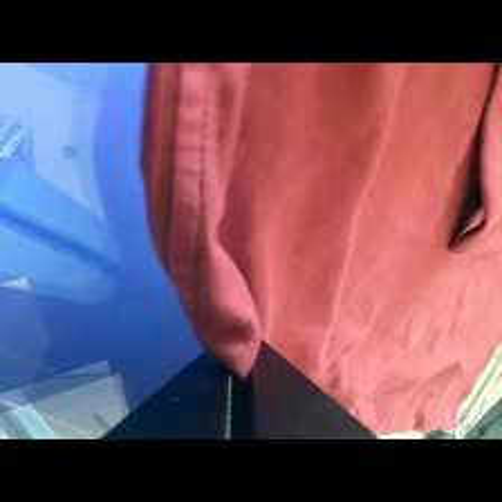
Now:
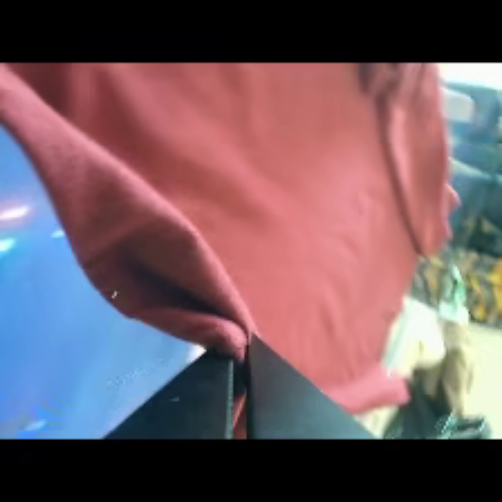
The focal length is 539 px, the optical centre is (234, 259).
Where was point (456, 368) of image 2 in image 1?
out of view
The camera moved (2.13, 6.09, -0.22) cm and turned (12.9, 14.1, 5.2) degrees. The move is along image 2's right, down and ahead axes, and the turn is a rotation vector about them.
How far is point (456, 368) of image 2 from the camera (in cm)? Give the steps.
Match in image 1: out of view, so can't triangulate
Depth by eye ≈ 76.1 cm
